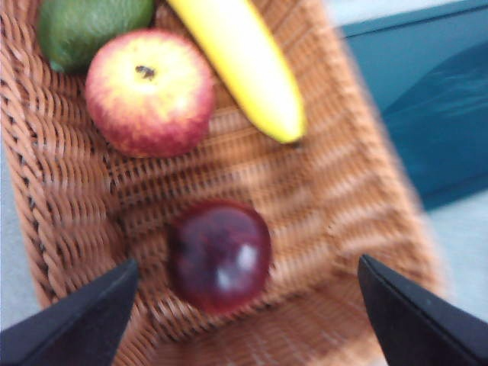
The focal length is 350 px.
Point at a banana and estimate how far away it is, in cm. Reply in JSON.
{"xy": [240, 65], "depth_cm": 21.5}
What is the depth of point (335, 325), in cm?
18.8
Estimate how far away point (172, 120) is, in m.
0.179
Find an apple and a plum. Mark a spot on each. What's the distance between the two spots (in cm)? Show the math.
Apple: at (149, 91), depth ≈ 17.4 cm
Plum: at (219, 255), depth ≈ 17.1 cm
Gap in the image plane ≈ 8.9 cm
Depth gap = 17.4 - 17.1 = 0.3 cm
Straight-line distance = √(gap in the image plane² + depth gap²) = √(8.9² + 0.3²) = 8.9 cm
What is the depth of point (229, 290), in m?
0.170
